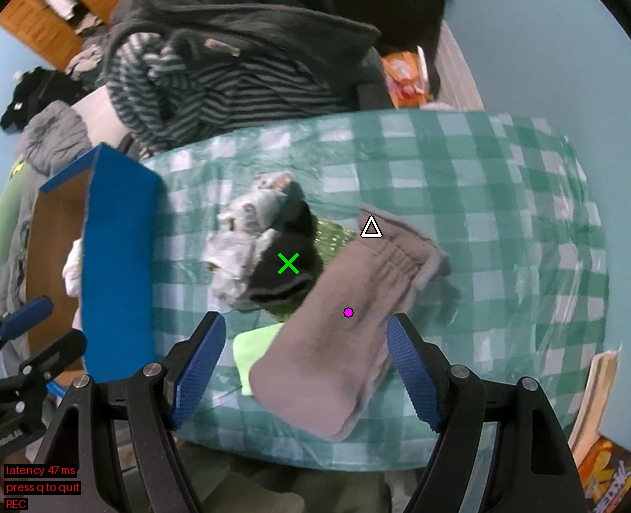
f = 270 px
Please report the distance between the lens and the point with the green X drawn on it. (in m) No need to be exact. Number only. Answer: 0.22
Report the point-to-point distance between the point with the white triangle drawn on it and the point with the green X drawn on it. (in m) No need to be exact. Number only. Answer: 0.07
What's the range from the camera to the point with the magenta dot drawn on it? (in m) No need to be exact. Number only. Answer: 0.19
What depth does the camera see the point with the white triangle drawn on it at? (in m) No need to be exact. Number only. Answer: 0.19
